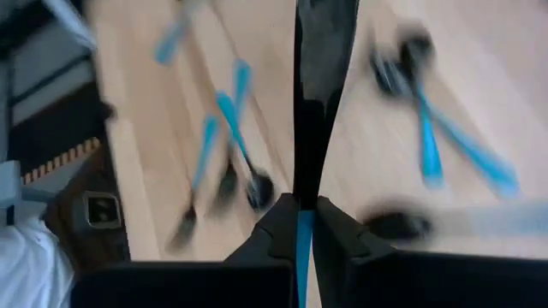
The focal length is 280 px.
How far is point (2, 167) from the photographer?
0.599m

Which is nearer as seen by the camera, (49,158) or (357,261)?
(357,261)

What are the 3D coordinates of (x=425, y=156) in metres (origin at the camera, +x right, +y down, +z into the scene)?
(0.146, 0.001, 0.268)

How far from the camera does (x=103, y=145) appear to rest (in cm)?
41.7

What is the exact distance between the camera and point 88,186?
0.361 metres

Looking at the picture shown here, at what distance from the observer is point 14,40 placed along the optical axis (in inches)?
21.66

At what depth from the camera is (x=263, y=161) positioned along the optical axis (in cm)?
32.4

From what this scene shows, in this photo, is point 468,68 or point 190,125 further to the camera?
point 190,125

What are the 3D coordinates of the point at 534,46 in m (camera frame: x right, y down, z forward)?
(0.245, -0.104, 0.260)

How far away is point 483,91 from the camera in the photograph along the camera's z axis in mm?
266

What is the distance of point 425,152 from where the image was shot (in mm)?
269

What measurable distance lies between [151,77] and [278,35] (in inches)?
7.95

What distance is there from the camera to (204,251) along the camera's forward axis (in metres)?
0.322

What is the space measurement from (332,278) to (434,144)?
0.249m

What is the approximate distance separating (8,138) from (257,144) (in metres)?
2.415

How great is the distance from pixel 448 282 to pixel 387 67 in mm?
304

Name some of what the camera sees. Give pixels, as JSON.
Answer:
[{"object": "knife", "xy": [310, 51]}]

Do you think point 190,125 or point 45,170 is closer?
point 190,125
